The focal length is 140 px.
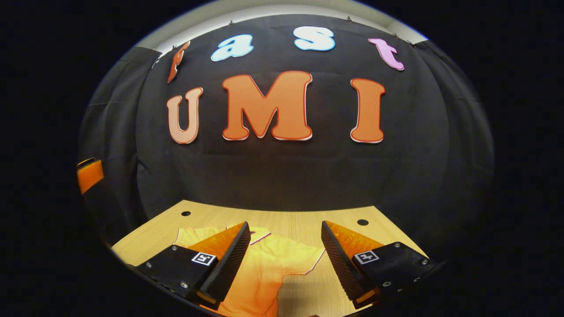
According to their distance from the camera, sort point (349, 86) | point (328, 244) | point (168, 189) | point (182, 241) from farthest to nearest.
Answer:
point (168, 189) → point (349, 86) → point (182, 241) → point (328, 244)

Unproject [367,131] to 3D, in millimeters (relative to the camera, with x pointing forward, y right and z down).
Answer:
(496, 345, -143)

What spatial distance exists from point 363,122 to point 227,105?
55.8cm

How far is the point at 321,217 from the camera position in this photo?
1.788 feet

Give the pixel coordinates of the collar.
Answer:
(257, 236)

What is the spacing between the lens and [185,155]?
599mm

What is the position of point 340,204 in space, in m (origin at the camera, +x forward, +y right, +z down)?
(0.611, 0.276, 0.229)

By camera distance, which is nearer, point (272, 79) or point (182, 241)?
point (182, 241)

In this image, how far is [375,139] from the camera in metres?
0.502

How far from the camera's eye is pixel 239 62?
44.9cm

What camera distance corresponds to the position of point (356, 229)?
42.9 centimetres

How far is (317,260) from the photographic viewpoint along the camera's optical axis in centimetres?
30.3

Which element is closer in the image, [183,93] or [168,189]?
[183,93]

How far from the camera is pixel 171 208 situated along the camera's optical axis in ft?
1.771

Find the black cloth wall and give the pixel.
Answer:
(282, 175)

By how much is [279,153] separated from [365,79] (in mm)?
522

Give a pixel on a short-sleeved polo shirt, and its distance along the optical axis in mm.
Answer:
(268,264), 289 mm

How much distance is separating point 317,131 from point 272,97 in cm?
22.6

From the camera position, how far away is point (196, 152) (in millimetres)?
589

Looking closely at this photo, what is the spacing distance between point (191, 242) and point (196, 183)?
389mm
